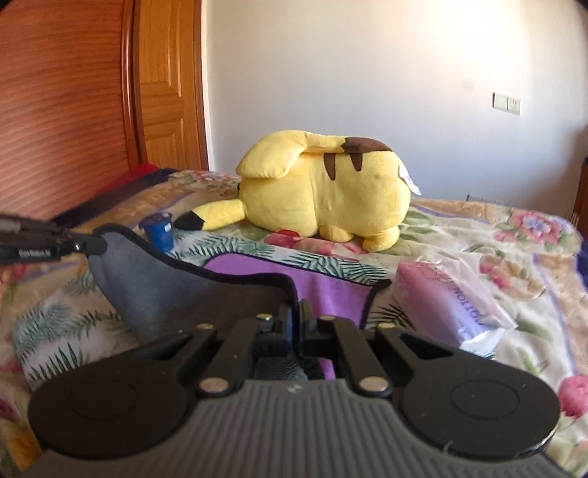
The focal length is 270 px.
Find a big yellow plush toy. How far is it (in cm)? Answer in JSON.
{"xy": [323, 191], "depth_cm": 54.1}
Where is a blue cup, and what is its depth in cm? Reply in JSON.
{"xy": [160, 230], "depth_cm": 46.2}
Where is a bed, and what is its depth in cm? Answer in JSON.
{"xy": [447, 236], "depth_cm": 56.6}
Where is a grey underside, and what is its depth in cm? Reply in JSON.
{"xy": [158, 294], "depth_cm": 18.7}
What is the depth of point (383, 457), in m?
0.034
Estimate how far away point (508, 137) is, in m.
1.028
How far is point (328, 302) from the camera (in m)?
0.350
